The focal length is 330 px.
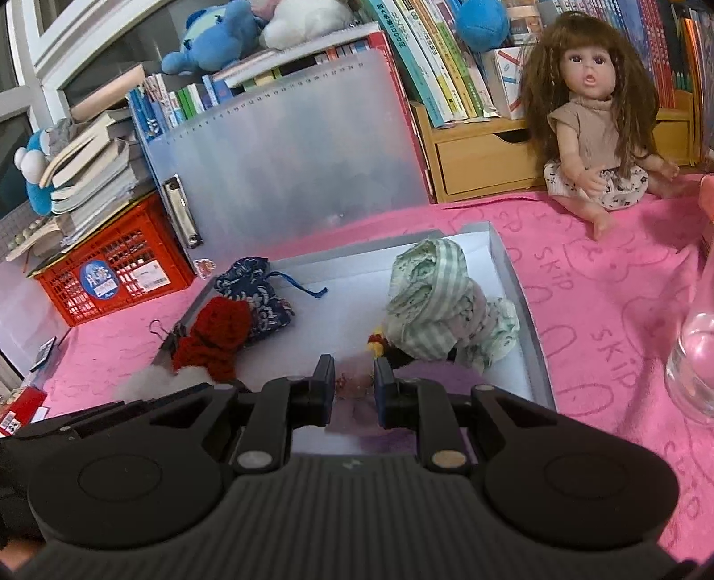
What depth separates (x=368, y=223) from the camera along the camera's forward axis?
0.39 metres

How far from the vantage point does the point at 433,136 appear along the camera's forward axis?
14.32 inches

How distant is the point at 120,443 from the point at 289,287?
0.28m

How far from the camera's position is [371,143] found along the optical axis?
0.35m

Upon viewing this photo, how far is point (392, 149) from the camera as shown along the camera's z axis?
35.3 cm

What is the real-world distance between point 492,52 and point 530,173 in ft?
0.53

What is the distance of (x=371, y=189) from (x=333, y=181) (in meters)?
0.05

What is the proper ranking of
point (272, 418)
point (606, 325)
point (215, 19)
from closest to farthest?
point (272, 418)
point (606, 325)
point (215, 19)

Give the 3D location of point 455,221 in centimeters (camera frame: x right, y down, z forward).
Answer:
(11.1, -6.9, 34.6)

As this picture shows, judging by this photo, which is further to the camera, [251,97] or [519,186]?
[519,186]

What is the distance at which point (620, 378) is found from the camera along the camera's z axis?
14.8 centimetres

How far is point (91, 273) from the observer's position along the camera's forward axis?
1.431 ft

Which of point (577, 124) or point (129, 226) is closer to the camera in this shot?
point (577, 124)

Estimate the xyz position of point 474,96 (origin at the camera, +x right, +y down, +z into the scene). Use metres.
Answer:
(0.164, -0.256, 0.378)

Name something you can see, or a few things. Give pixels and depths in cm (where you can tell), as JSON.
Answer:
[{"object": "blue patterned pouch", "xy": [255, 290], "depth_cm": 28.7}, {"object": "glass cup", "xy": [696, 348]}, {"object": "red knitted toy", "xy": [219, 330], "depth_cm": 24.1}, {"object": "small pink packet", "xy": [355, 388]}, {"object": "grey shallow box", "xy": [515, 287], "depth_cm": 20.3}, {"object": "doll", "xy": [594, 112], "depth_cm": 24.9}]

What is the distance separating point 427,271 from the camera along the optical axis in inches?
6.40

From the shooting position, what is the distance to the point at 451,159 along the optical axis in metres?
0.37

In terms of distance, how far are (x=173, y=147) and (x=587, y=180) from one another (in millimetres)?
453
